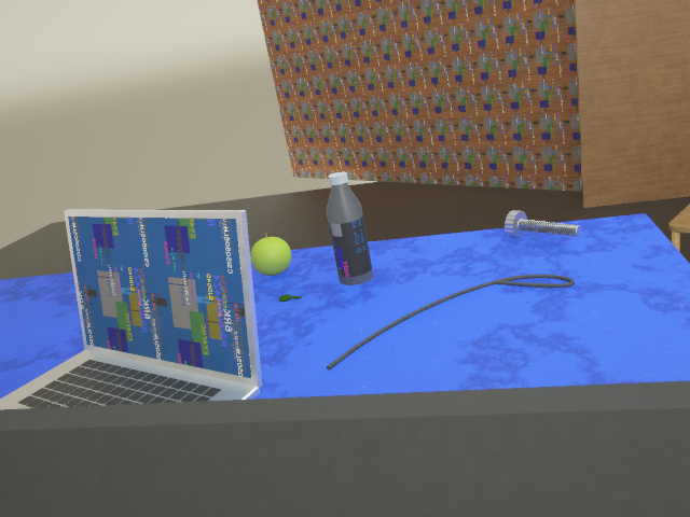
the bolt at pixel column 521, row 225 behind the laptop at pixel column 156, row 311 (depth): 245 millimeters
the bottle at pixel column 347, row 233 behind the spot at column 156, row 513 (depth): 633 millimeters
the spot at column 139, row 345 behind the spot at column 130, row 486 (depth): 509 millimeters
